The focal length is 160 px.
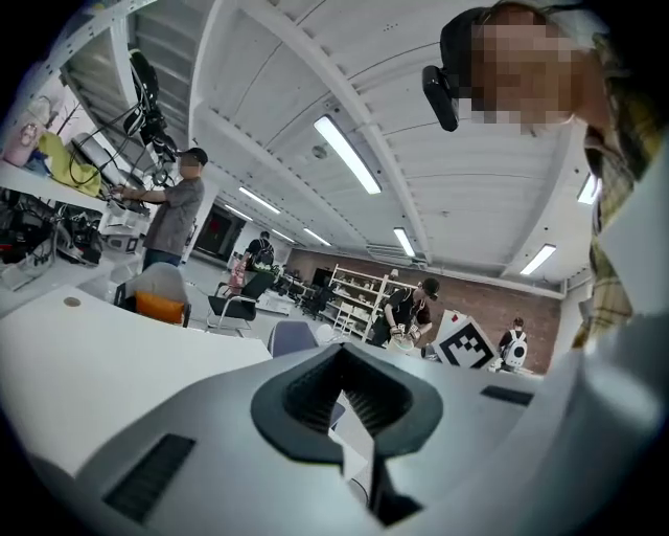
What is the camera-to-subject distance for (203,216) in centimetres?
394.6

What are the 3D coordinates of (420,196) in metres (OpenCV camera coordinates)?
(1.296, -1.099, 2.187)

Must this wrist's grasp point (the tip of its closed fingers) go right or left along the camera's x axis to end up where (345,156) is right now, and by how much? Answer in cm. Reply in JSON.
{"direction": "right", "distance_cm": 7.7}

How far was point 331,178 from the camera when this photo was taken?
2608mm

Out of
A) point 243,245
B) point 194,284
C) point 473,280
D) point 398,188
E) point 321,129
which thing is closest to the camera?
point 321,129

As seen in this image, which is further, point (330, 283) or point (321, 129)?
point (330, 283)

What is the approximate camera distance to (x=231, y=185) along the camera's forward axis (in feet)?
13.081

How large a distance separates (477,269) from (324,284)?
180.09 inches

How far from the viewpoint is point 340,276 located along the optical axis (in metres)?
5.298

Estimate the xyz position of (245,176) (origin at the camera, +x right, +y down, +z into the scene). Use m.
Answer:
(-2.409, -2.335, 3.414)

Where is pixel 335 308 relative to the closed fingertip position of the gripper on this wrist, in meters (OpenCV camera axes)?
(-0.104, 1.296, 4.837)

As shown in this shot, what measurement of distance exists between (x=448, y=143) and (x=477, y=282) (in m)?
3.625

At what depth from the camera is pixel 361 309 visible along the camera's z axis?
4.447m

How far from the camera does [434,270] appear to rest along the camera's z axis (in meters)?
3.939

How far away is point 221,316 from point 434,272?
469.2 centimetres

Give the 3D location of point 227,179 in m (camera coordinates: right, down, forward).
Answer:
(-3.198, -2.511, 3.662)

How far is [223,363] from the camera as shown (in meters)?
0.378

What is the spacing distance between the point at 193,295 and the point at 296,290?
3440 millimetres

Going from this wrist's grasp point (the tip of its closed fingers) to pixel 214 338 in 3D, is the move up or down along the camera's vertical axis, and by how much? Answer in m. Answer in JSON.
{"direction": "down", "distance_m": 0.219}

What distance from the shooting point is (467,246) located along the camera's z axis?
2.782 metres

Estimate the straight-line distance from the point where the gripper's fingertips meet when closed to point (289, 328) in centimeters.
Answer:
86.8

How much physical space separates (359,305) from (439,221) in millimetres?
3142

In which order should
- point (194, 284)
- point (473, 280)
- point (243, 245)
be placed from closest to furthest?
point (194, 284) → point (473, 280) → point (243, 245)

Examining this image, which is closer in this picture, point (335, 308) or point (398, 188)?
point (398, 188)

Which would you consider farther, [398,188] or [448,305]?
[448,305]

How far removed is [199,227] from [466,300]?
7.954 m

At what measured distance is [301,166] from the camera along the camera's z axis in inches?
100.76
